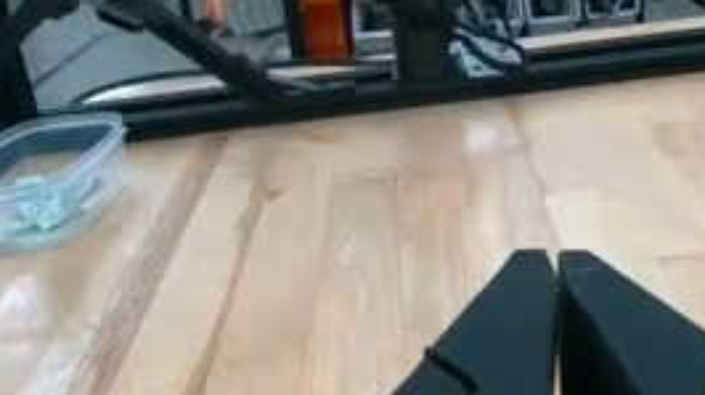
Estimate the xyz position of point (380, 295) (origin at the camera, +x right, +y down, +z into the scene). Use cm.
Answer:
(1.6, 5.2, 46.8)

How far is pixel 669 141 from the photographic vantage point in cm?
59.5

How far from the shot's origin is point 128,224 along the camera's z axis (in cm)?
59.8

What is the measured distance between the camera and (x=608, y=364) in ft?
0.246

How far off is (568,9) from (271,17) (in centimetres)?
89.0

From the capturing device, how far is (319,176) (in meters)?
0.630

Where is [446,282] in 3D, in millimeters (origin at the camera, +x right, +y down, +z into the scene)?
(53, 46, 472)

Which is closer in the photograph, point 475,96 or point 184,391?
point 184,391

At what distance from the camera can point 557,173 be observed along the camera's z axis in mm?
576

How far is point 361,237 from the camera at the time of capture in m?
0.533

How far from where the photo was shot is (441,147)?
0.651 meters

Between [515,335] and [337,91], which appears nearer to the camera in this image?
[515,335]

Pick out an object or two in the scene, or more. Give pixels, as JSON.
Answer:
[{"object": "bin", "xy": [35, 176]}]

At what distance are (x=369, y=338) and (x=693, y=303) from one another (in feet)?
0.531

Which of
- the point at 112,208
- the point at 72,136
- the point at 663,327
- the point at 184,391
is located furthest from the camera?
the point at 72,136

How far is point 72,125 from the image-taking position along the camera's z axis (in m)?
0.685

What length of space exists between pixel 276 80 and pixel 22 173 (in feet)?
0.696

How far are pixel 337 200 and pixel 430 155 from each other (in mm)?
91
